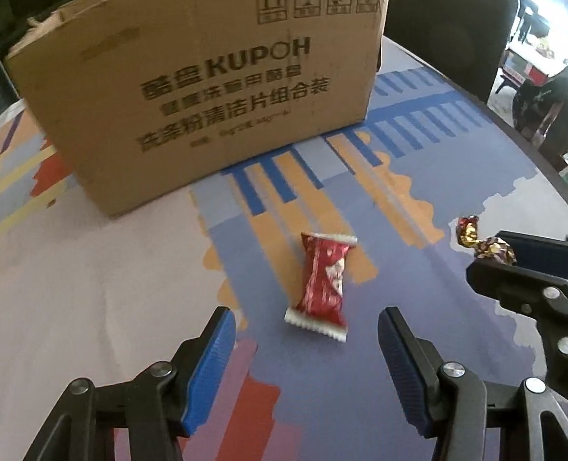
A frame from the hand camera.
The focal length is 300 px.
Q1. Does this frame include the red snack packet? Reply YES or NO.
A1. YES

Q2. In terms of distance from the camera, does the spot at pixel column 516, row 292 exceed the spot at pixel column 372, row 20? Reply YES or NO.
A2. NO

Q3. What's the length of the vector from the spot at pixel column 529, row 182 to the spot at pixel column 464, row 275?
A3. 140 mm

